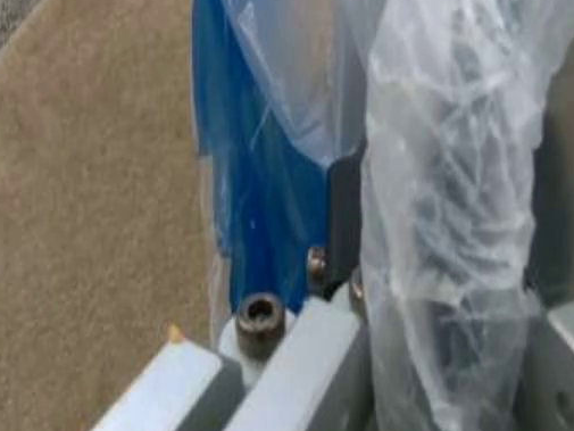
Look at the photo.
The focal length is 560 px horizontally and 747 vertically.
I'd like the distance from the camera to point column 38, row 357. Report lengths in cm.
about 40.0 centimeters
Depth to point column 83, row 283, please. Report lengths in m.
about 0.415 meters
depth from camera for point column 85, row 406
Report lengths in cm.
about 39.0 centimeters
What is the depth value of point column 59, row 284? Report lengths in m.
about 0.415 meters
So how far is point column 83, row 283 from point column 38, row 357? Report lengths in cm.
about 4.5 centimeters
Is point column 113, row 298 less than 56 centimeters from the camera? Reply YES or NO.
YES
